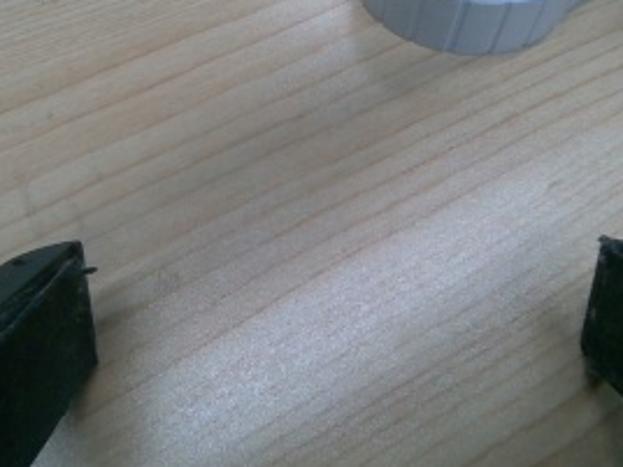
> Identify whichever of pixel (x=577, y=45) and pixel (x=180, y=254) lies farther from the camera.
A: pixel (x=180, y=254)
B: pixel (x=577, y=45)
B
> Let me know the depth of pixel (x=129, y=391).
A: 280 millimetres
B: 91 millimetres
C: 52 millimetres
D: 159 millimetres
B
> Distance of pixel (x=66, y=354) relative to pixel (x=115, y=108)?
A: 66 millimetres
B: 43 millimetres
A
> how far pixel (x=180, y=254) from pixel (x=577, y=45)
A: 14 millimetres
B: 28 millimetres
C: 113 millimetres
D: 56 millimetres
C
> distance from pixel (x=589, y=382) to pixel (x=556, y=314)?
13 millimetres
